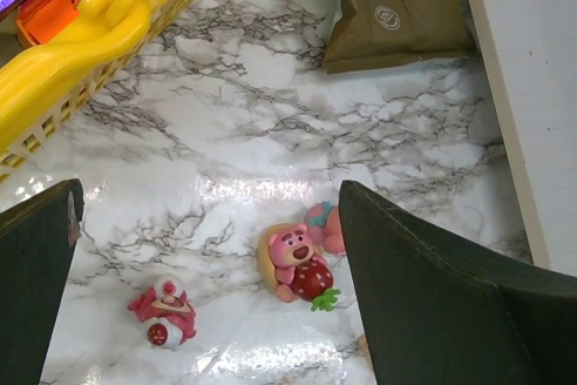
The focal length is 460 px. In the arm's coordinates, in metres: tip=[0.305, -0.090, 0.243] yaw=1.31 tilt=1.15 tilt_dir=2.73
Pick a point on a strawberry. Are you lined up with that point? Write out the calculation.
Strawberry: at (312, 279)
Where the gripper would land, going straight down: (133, 228)
Offset right in the image ≈ 0.127 m
Offset up in the image ≈ -0.038 m
Image right, in the arm's axes = (cos(yaw), sin(yaw)) = (cos(1.31), sin(1.31)) = (0.258, 0.966)
Image up, in the arm's axes = (-sin(yaw), cos(yaw)) = (-0.966, 0.258)
Move = offset right × image right + offset up × image up = 0.127 × (0.258, 0.966) + (-0.038) × (-0.966, 0.258) = (0.069, 0.113) m
Goal = tip + move = (0.305, -0.090) + (0.069, 0.113) = (0.374, 0.023) m
Distance to move = √(0.069² + 0.113²) = 0.132 m
Lined up (within 0.02 m)? 0.132 ≥ 0.02, so no
